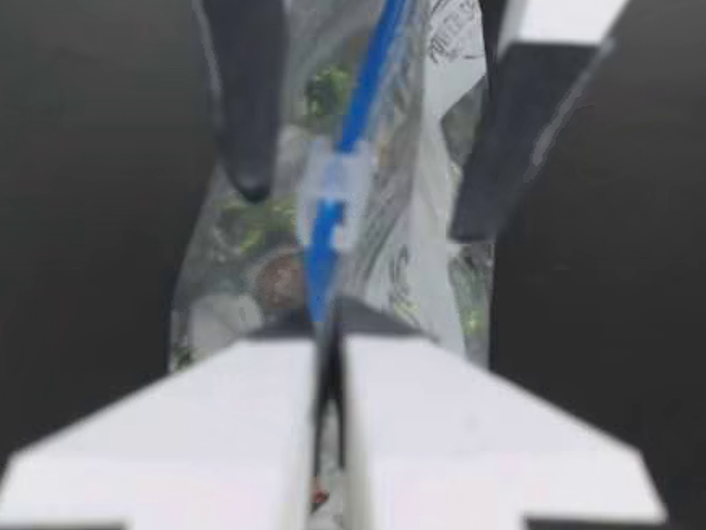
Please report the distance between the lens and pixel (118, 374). Looks like 10.7 inches.
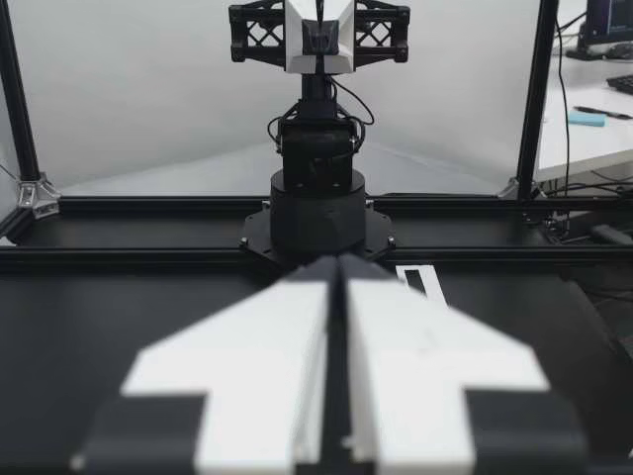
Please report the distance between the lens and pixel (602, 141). Looks like 44.5 inches.
